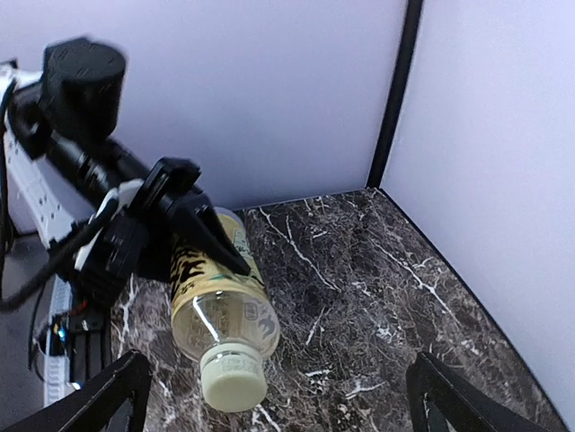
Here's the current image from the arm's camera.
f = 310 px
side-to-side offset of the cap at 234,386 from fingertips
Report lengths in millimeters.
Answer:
left: 20 millimeters
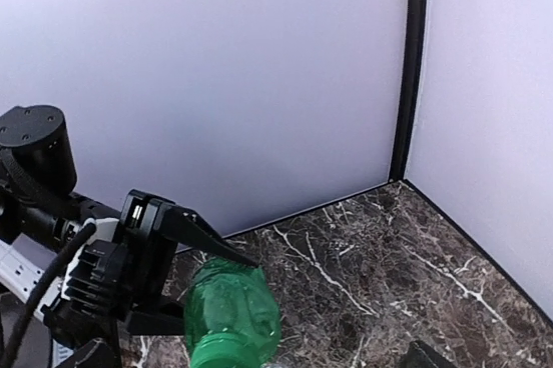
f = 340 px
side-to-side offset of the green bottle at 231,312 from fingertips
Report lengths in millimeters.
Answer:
left: 14 millimeters
